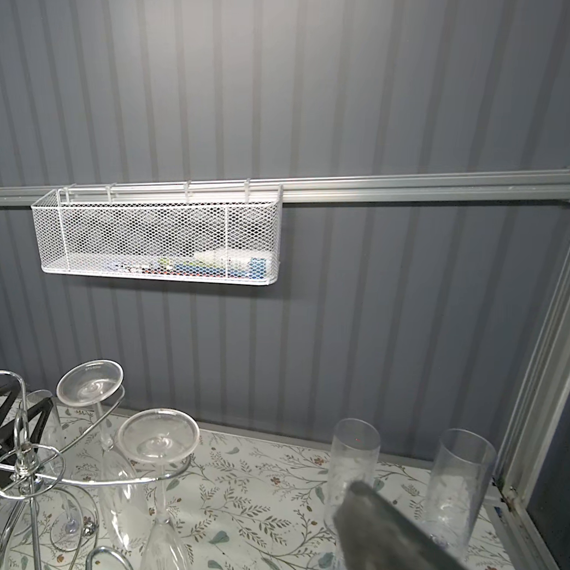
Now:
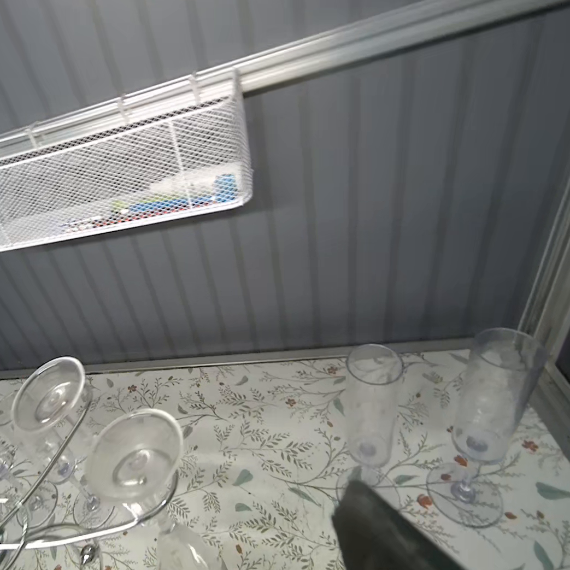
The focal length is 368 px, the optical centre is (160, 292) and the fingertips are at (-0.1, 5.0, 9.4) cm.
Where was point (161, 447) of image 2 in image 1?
[178, 439]
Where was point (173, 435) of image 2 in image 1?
[189, 432]
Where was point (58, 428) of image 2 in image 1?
[94, 409]
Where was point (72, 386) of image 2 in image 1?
[110, 383]
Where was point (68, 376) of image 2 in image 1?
[108, 375]
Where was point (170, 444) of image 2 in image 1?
[187, 437]
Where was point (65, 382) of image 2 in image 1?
[105, 379]
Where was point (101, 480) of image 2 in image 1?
[128, 449]
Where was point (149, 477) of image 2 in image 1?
[168, 454]
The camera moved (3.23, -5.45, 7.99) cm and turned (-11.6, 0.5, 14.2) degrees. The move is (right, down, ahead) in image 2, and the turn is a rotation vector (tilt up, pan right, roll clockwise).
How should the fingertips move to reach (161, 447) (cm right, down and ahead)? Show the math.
Same point in image 1: (178, 439)
Lens distortion: small
With the camera's turn undone = (178, 439) rotated by (11.6, -0.5, -14.2) degrees = (199, 351)
Parallax in y = 351 - 447 = -96 px
Pixels from centre = 351 - 292 = 59 px
Depth = (focal length * move down - pixels from centre * move ahead) / parallax = (368 * (-5.45) - 59 * 7.99) / (-96) = (-2005.6 - 471.41) / (-96) = -2477.01 / (-96) = 25.8 cm
Right of the camera: about 0.1 cm
Down from the camera: about 10.2 cm
From the fingertips = (right, down, depth) - fingertips = (0.1, 10.2, 25.8) - (-0.1, 5.0, 9.4) = (0.2, 5.2, 16.4) cm
Between the fingers? no
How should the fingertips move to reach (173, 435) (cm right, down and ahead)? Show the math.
Same point in image 1: (189, 432)
Lens distortion: small
With the camera's turn undone = (189, 432) rotated by (11.6, -0.5, -14.2) degrees = (207, 342)
Parallax in y = 342 - 435 = -93 px
Pixels from centre = 342 - 292 = 50 px
Depth = (focal length * move down - pixels from centre * move ahead) / parallax = (368 * (-5.45) - 50 * 7.99) / (-93) = (-2005.6 - 399.5) / (-93) = -2405.1 / (-93) = 25.9 cm
Right of the camera: about 0.9 cm
Down from the camera: about 9.5 cm
From the fingertips = (right, down, depth) - fingertips = (0.9, 9.5, 25.9) - (-0.1, 5.0, 9.4) = (1.0, 4.5, 16.5) cm
Between the fingers? no
